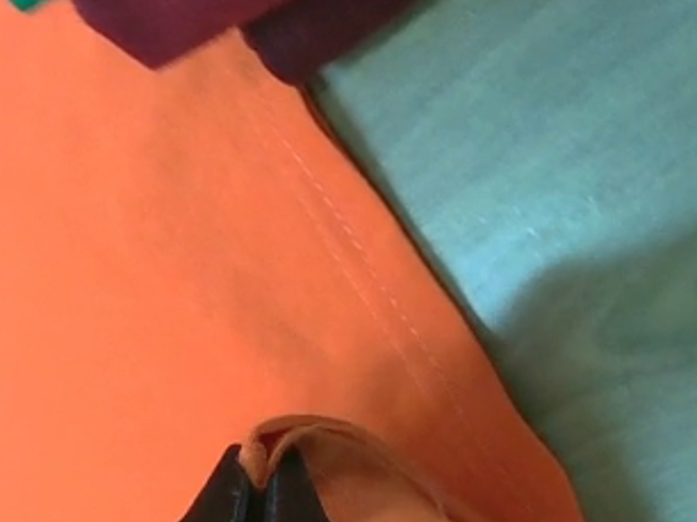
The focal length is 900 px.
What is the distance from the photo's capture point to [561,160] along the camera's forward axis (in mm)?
178

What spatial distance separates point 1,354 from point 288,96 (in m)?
0.135

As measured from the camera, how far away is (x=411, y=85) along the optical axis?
7.51 inches

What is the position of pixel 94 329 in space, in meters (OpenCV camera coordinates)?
(-0.072, 0.019, 0.251)

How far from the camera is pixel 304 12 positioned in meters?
0.169

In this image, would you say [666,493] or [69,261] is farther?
[69,261]

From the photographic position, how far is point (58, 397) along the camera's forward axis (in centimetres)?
26.5

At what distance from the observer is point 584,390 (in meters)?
0.183

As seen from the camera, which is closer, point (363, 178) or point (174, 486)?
point (363, 178)

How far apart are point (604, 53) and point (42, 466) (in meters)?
0.205

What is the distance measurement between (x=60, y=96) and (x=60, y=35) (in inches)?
0.62

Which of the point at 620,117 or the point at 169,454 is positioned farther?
the point at 169,454

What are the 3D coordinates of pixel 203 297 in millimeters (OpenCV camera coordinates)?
(-37, 10, 229)

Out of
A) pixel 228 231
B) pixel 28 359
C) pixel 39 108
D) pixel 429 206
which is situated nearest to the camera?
pixel 429 206

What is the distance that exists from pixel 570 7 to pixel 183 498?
16.1cm

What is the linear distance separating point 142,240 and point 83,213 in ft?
0.071

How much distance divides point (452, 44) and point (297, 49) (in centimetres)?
3.2

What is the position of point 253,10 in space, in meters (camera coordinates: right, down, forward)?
(-0.016, -0.042, 0.156)

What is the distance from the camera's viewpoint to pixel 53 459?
0.271 meters

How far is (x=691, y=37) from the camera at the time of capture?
163mm

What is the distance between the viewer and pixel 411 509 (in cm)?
18.5

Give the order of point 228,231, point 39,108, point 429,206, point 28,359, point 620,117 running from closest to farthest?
1. point 620,117
2. point 429,206
3. point 228,231
4. point 39,108
5. point 28,359

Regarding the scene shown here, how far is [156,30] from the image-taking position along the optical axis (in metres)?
0.158
